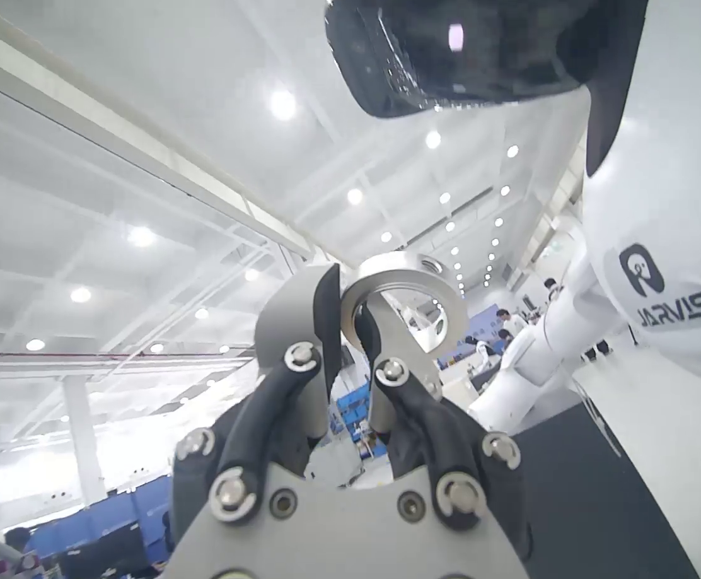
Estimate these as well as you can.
Which sits in front relative to the camera, the spot at (302, 146) or the spot at (39, 149)? spot at (39, 149)
Please determine whether the spot at (256, 36) is closer to the camera than the spot at (374, 327). No
Given the spot at (210, 448) and the spot at (672, 415), return the one farther from the camera. spot at (672, 415)
